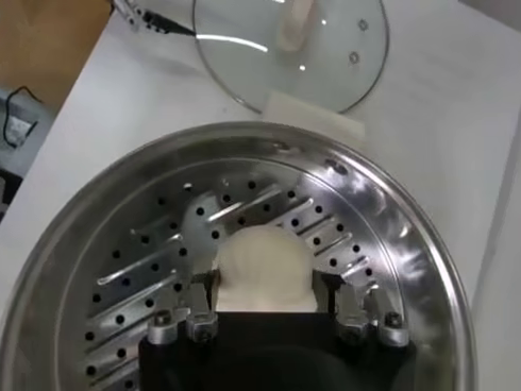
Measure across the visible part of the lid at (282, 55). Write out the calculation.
True size ≈ 26.3 cm
Edges: (201, 55), (385, 55)
Size in pixels = 385 - 201 = 184 px
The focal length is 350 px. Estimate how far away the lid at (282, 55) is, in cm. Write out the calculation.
Distance from the camera = focal length × true size / size in pixels = 350 × 26.3 / 184 = 50.0 cm
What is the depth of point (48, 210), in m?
0.411
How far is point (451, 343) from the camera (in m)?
0.238
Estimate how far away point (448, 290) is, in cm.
23.8
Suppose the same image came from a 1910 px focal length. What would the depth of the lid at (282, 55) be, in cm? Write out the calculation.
Distance from the camera = focal length × true size / size in pixels = 1910 × 26.3 / 184 = 273.0 cm
